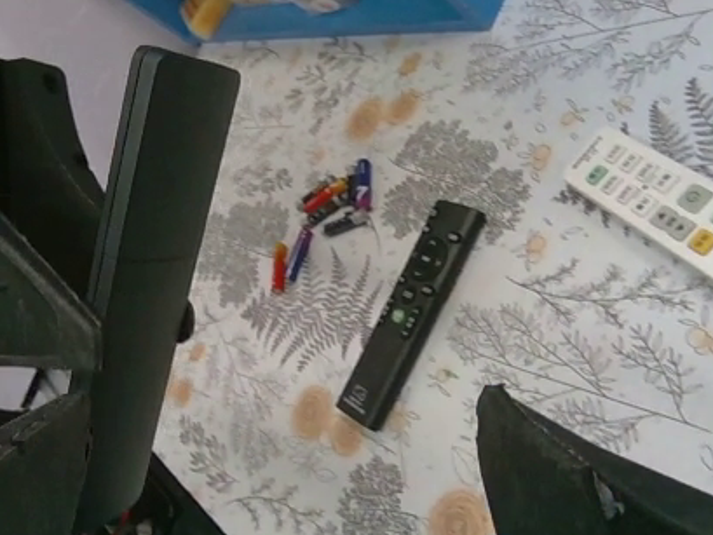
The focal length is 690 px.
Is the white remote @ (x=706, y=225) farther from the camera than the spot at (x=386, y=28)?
No.
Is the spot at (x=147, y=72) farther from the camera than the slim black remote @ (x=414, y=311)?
No.
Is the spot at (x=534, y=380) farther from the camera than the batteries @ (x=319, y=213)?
No.
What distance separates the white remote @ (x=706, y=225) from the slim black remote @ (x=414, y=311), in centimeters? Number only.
16.7
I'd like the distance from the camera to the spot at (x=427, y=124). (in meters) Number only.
0.506
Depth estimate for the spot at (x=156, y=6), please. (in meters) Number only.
0.836
